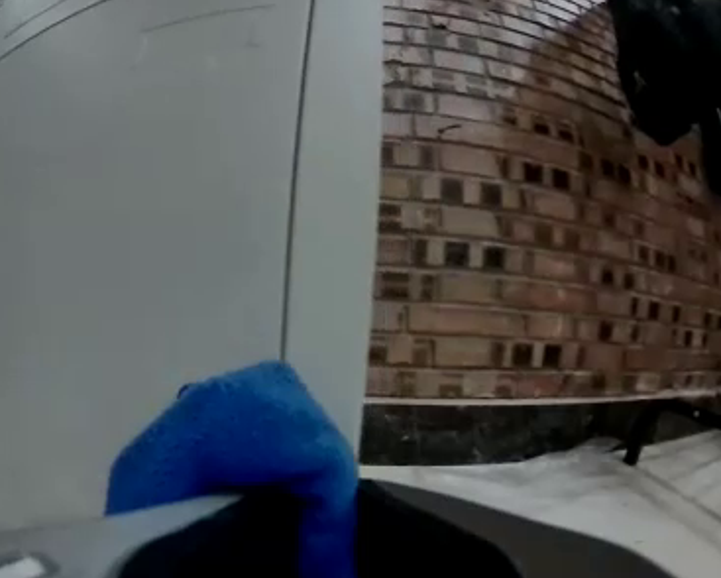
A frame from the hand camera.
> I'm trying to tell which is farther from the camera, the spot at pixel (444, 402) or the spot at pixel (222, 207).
The spot at pixel (444, 402), by depth.
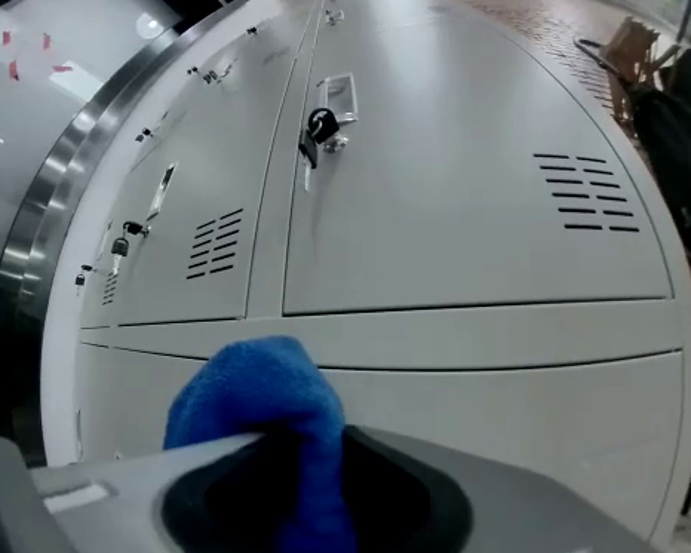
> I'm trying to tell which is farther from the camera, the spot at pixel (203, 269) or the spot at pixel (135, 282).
The spot at pixel (135, 282), by depth.
